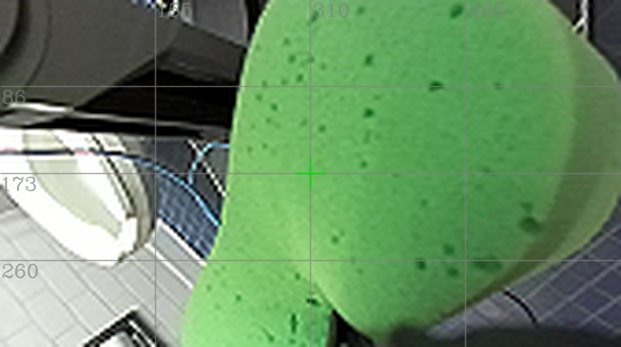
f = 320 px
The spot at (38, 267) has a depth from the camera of 113 cm.
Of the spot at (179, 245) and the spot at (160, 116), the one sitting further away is the spot at (179, 245).
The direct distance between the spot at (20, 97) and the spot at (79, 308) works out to 118 cm.
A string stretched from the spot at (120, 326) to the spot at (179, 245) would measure 34 cm.
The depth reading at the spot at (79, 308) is 106 cm.
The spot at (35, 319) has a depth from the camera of 101 cm.
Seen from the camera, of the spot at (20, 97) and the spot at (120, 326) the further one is the spot at (120, 326).
